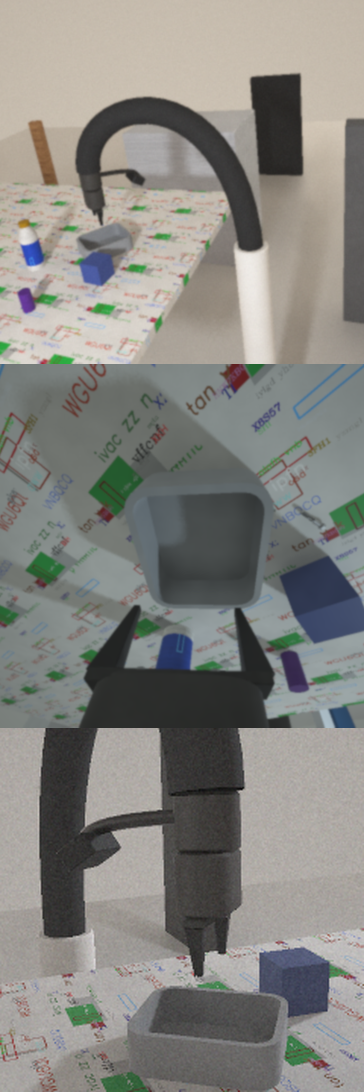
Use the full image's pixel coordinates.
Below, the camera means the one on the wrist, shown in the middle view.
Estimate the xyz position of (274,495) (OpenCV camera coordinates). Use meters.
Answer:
(0.088, -0.048, 0.175)

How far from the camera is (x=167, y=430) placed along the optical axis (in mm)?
161

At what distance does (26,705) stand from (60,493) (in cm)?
82.2

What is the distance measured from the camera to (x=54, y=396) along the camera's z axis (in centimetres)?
16.2

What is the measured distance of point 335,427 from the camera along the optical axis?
0.139m

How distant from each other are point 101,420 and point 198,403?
0.259ft

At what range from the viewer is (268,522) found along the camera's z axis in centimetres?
14.8

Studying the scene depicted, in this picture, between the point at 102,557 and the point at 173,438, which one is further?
the point at 102,557

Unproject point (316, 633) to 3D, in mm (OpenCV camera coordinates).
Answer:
(144, 94, 193)

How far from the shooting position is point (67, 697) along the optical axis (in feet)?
1.935

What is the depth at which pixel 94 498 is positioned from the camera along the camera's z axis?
0.208 m

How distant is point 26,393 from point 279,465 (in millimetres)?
209

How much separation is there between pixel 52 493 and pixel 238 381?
19.6 cm

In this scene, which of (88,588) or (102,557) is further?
(88,588)

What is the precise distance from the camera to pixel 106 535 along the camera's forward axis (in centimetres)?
23.2

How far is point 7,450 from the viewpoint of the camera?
0.193m

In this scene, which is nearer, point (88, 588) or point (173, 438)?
point (173, 438)
